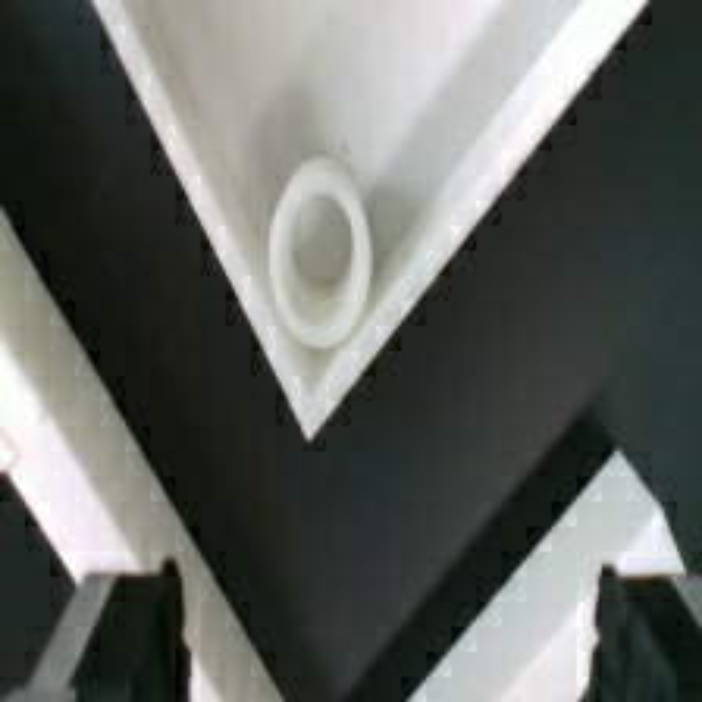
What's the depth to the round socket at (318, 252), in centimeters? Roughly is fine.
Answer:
roughly 18 centimeters
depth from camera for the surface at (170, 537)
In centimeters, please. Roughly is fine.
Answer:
roughly 18 centimeters
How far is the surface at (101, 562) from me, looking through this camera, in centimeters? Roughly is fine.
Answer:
roughly 17 centimeters
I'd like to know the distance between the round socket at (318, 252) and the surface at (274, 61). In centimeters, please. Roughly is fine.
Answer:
roughly 4 centimeters
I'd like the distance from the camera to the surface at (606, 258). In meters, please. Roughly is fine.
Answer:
roughly 0.19 meters
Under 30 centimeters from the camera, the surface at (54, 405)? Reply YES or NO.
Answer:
YES
